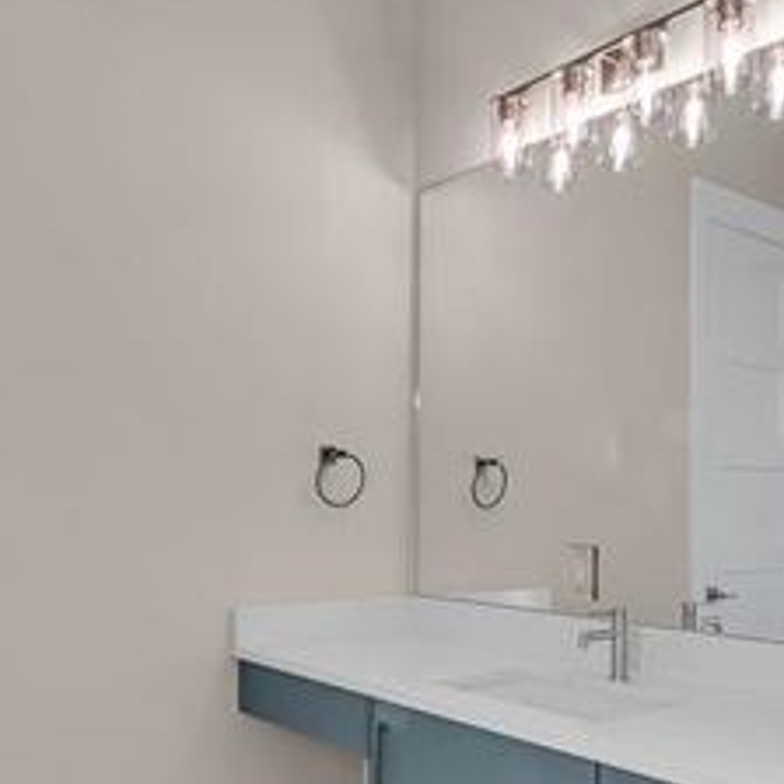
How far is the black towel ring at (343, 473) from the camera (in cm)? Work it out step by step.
Edges: (339, 445), (339, 510)
Physical size ≈ 17.1 cm
Apparent size = 510 - 445 = 65 px
Focal length ≈ 1040 px
Distance from the camera = focal length × physical size / apparent size = 1040 × 17.1 / 65 = 273.6 cm
